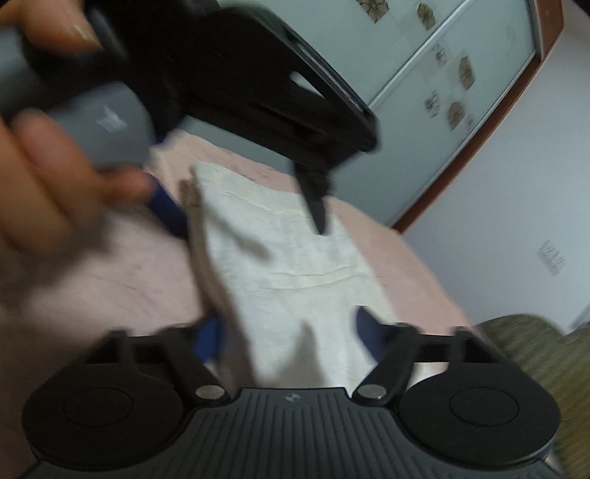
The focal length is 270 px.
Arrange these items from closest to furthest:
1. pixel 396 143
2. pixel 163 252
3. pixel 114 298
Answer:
pixel 114 298, pixel 163 252, pixel 396 143

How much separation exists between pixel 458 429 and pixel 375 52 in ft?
3.126

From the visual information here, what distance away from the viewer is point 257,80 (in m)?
0.095

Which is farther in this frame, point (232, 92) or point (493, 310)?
point (493, 310)

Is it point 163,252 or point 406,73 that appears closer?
point 163,252

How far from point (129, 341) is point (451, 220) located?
1662mm

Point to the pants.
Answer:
(295,265)

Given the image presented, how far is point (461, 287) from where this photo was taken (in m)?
1.316

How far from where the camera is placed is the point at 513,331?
1030 mm

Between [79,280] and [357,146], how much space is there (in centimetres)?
16.5

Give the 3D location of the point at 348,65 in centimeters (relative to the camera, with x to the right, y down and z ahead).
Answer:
(16.7, -55.3, 69.4)

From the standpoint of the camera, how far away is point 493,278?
1194 mm

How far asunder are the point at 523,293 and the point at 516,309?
90 mm

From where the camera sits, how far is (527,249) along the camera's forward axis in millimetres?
1081

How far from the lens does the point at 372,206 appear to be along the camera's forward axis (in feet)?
4.441

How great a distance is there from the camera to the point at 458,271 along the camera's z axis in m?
1.344

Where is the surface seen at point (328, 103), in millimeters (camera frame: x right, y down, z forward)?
(14, -59, 101)

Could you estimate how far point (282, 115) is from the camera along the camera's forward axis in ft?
0.371
